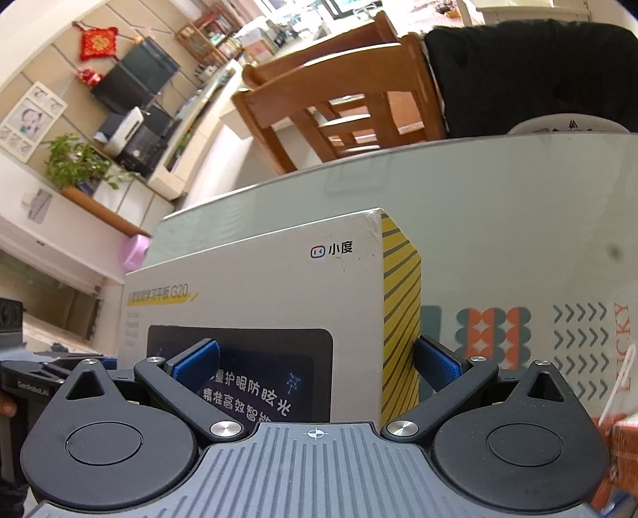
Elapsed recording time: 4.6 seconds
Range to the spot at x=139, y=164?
Approximately 206cm.
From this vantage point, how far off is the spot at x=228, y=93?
268cm, roughly.
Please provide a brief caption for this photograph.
Robotic gripper facing a tabletop box
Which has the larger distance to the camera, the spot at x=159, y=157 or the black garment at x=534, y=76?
I'd go with the spot at x=159, y=157.
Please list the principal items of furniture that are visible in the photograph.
Table, wooden chairs, shelves
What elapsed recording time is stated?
The stated elapsed recording time is 4.6 seconds.
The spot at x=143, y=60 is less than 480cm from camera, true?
yes
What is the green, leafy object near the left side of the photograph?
A potted plant
